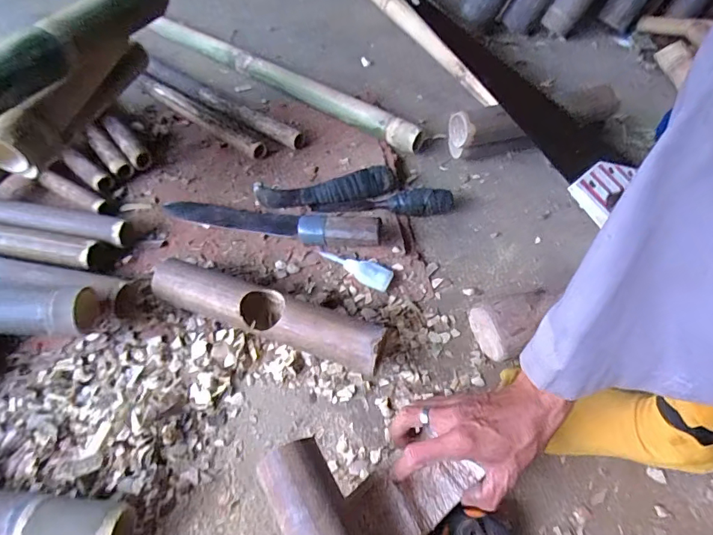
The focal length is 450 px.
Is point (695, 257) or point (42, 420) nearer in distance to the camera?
point (695, 257)

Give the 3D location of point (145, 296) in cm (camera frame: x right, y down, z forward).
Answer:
(-26.2, 3.5, 55.5)

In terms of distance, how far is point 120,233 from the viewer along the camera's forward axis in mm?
575

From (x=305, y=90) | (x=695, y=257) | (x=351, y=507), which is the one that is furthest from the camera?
(x=305, y=90)

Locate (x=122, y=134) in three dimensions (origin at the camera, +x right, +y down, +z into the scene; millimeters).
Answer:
(-359, -203, 688)

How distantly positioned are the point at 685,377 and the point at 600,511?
21.6 cm

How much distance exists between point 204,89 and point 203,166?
0.188 metres

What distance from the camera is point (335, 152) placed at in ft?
2.361

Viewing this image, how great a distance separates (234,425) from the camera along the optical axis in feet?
1.529

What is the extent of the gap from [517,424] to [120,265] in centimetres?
49.6

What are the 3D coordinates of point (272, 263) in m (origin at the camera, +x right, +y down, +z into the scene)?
(-0.109, -0.005, 0.583)

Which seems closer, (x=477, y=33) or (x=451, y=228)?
(x=451, y=228)

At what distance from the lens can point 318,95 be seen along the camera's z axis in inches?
31.46

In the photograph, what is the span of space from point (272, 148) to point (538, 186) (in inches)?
16.73

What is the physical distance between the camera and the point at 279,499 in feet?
1.125

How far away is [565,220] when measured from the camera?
0.650 metres

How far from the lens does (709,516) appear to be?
42.2 cm

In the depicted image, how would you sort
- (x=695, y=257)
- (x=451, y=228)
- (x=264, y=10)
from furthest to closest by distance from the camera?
(x=264, y=10) → (x=451, y=228) → (x=695, y=257)

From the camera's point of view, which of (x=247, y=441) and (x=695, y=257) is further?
(x=247, y=441)

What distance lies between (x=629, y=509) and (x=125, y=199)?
0.710 meters

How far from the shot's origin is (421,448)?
1.221 feet

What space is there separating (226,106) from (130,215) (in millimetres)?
263

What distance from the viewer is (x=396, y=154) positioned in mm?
718
